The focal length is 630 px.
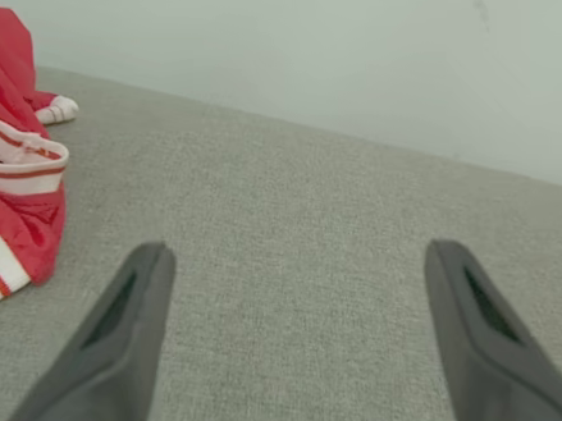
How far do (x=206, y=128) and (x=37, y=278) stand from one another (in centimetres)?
18.6

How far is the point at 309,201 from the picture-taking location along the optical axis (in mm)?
346

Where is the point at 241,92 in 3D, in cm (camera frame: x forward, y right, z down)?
(62.8, -3.9, -11.8)

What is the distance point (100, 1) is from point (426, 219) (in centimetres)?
40.1

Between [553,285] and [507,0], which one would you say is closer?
[553,285]

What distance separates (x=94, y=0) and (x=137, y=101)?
0.718 feet

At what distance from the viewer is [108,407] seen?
0.259ft

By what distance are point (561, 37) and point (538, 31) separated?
23mm

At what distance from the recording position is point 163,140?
376 mm

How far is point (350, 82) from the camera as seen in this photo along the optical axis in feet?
2.022

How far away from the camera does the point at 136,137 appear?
1.223ft

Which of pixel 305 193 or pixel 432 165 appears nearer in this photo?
pixel 305 193

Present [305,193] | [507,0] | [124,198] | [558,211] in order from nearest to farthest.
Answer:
[124,198] < [305,193] < [558,211] < [507,0]

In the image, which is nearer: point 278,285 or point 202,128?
point 278,285

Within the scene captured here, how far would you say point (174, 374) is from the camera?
0.232 metres

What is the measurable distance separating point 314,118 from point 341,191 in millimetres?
287

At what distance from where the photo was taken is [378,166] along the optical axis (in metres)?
0.409

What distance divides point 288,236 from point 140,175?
0.088 meters

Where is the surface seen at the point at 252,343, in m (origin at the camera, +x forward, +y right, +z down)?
(0.251, -0.011, 0.053)

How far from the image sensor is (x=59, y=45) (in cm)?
61.6

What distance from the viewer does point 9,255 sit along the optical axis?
245mm

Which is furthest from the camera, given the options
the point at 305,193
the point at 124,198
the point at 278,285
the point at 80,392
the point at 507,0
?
the point at 507,0

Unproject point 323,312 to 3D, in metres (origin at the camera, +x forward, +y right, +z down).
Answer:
(0.272, 0.019, 0.045)
